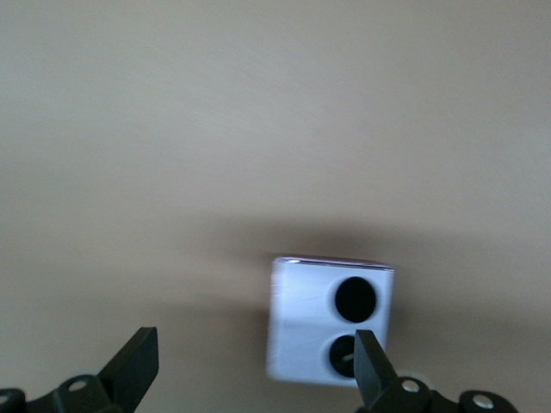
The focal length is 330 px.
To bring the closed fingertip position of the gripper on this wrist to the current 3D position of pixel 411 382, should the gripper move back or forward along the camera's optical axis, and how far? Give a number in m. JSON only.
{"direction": "back", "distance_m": 0.060}

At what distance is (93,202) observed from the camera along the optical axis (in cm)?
23.7

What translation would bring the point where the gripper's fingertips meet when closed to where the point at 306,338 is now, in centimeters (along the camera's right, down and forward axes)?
(2.8, 1.9, 4.5)

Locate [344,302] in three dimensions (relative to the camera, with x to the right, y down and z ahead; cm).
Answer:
(4.1, 5.7, 20.6)

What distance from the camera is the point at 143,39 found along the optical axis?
22.2cm

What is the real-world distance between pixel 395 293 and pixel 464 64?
158 mm

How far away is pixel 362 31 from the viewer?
0.702ft

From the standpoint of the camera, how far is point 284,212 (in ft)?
0.757

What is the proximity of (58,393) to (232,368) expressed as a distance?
16.1 centimetres

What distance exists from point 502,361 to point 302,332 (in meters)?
0.150

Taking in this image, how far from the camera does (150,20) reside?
0.721 ft

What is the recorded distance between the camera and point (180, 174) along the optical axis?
0.231 meters

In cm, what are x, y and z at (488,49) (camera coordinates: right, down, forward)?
(13.5, -10.3, 21.1)

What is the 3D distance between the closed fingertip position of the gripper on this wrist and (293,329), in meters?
0.051

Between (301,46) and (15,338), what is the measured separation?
0.299m

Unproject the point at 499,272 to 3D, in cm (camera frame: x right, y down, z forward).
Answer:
(15.3, 4.3, 22.8)

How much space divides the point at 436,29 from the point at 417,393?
213 mm

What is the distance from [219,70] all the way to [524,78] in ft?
0.648

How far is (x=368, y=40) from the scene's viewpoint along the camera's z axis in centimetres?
21.4

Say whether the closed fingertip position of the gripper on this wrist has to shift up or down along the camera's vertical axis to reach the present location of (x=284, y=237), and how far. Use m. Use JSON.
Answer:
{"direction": "up", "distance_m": 0.044}

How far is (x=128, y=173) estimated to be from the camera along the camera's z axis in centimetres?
23.3

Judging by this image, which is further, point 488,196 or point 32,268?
point 32,268

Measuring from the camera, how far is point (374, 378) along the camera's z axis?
0.117m

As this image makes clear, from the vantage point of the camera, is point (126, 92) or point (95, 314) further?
point (95, 314)

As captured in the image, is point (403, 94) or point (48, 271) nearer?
point (403, 94)
